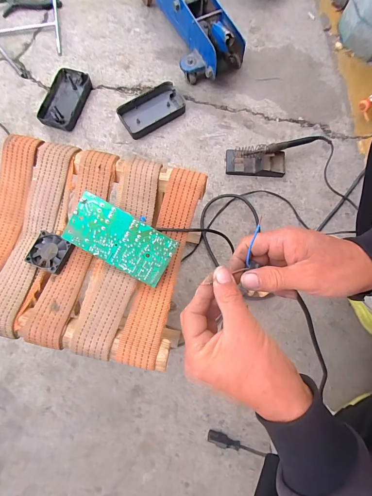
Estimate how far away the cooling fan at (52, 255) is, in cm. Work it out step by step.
Edge pixels: (60, 236), (40, 269)
True size: about 5.3 cm
Apparent size = sqrt((60 - 40)^2 + (269 - 236)^2) = 39 px
Focal length: about 270 px
Distance = focal length * true size / apparent size = 270 * 5.3 / 39 = 36.7 cm
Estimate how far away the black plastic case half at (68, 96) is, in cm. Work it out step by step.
Edge pixels: (79, 71), (53, 128)
True size: about 16.9 cm
Apparent size = sqrt((79 - 53)^2 + (128 - 71)^2) = 63 px
Distance = focal length * true size / apparent size = 270 * 16.9 / 63 = 72.4 cm
